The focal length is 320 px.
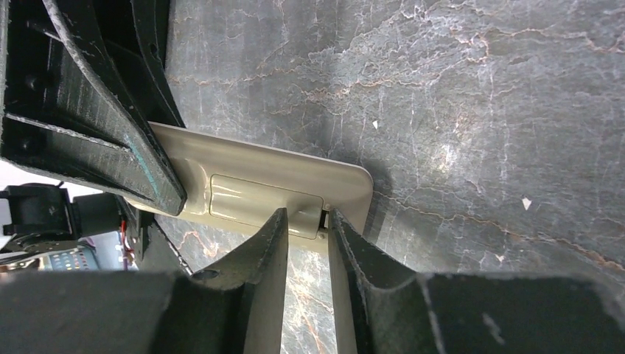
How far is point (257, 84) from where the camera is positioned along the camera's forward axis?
22.2 centimetres

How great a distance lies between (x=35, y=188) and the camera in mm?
414

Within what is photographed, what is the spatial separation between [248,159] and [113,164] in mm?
64

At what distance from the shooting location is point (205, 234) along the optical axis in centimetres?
31.3

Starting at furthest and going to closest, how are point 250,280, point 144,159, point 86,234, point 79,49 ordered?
point 86,234 → point 144,159 → point 79,49 → point 250,280

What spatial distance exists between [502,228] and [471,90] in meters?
0.055

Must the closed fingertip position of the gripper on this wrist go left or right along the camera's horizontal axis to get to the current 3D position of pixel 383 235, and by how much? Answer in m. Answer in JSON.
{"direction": "right", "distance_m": 0.039}

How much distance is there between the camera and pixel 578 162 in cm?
10.3

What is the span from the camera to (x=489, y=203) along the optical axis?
12.4 centimetres

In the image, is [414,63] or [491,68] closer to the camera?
[491,68]

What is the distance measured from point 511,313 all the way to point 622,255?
0.336 feet

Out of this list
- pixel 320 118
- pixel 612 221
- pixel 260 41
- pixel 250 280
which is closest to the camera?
pixel 250 280

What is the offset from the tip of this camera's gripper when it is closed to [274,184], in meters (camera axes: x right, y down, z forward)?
(-0.016, -0.014, 0.002)

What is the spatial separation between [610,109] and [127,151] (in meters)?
0.184

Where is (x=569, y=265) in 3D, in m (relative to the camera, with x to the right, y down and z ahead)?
(0.089, 0.030, 0.108)

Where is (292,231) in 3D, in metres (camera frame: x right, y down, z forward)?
(-0.009, 0.026, 0.154)

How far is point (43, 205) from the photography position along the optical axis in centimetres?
41.2

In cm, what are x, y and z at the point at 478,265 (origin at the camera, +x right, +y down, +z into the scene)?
(6.9, 3.6, 13.0)

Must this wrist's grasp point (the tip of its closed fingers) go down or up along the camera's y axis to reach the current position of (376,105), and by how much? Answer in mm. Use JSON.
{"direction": "up", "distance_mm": 52}

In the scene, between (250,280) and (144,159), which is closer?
(250,280)

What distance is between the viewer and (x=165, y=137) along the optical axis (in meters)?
0.157

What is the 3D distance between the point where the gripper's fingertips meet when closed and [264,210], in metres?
0.022

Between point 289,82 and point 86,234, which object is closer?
point 289,82

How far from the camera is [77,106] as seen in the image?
143 millimetres

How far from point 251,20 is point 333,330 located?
21.1 centimetres

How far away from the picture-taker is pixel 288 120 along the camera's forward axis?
203 mm

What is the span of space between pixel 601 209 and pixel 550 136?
27 mm
